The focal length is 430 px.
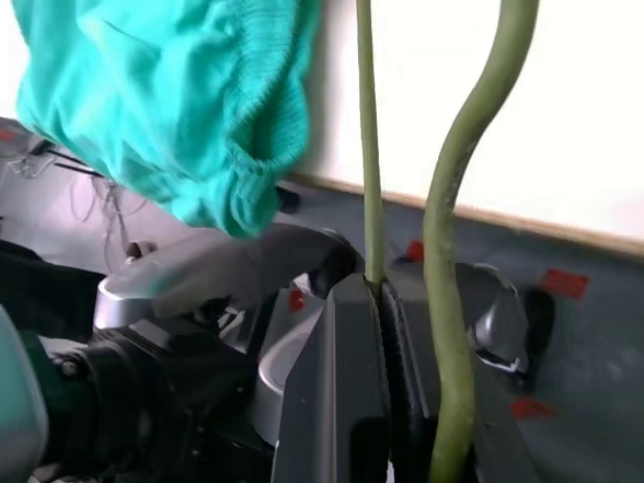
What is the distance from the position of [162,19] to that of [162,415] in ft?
0.681

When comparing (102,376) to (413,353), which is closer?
(413,353)

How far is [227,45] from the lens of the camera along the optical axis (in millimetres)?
199

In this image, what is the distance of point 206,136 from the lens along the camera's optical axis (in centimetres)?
20.9

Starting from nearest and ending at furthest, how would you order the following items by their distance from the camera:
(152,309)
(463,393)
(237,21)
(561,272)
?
(463,393) → (237,21) → (152,309) → (561,272)

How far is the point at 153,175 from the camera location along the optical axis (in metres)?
0.251

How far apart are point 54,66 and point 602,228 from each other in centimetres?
34.2

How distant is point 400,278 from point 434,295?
0.87 inches

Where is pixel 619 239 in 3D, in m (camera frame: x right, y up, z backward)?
(0.098, 0.001, -0.139)

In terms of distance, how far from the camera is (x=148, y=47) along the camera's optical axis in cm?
21.9

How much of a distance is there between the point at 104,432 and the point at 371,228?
0.183 meters

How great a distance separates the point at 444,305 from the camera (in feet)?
0.200

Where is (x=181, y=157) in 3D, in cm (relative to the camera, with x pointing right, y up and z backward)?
(-6.8, 4.1, -21.0)

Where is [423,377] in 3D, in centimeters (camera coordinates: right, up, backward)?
(1.4, -1.9, -6.1)

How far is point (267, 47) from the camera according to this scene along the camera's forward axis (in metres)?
0.195

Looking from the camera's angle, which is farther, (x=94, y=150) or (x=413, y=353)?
(x=94, y=150)

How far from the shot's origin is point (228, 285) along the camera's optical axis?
498mm

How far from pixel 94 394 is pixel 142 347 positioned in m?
0.045

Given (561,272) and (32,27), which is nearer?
(32,27)

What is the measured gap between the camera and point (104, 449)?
0.670 feet

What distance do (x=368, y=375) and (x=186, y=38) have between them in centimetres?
19.8

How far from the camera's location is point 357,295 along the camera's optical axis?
80 millimetres

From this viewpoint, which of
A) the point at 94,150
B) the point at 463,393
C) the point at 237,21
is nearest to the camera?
the point at 463,393
